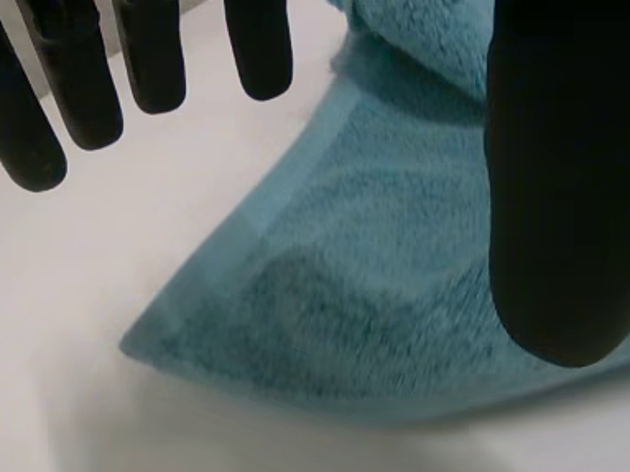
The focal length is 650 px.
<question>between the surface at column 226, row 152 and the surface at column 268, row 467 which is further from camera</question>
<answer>the surface at column 226, row 152</answer>
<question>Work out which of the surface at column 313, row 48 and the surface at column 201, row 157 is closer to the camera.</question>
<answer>the surface at column 201, row 157</answer>
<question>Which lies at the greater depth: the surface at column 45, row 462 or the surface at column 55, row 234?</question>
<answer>the surface at column 55, row 234</answer>
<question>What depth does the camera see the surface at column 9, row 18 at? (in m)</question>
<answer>0.600 meters</answer>
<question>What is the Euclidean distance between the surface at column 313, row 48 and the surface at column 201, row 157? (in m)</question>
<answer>0.125 meters</answer>
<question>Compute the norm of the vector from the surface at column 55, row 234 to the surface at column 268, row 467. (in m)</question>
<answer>0.226 meters</answer>
